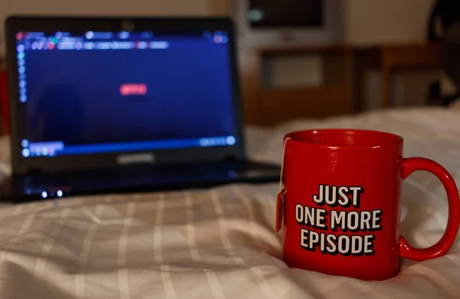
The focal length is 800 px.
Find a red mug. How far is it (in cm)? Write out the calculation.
Position in the image: (352, 203)
Edges: (283, 177), (453, 241)
Size in the image = √((453 - 283)² + (241 - 177)²) = 182 px
Real size ≈ 12.9 cm
Distance from the camera = focal length · real size / size in the image = 800 · 12.9 / 182 = 56.7 cm
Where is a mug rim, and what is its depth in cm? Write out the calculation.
Position in the image: (345, 131)
Edges: (285, 136), (403, 140)
Size in the image = √((403 - 285)² + (140 - 136)²) = 118 px
Real size ≈ 8.8 cm
Distance from the camera = focal length · real size / size in the image = 800 · 8.8 / 118 = 59.7 cm
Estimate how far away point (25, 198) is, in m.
0.749
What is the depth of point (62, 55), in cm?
92.2
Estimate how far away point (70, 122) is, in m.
0.916
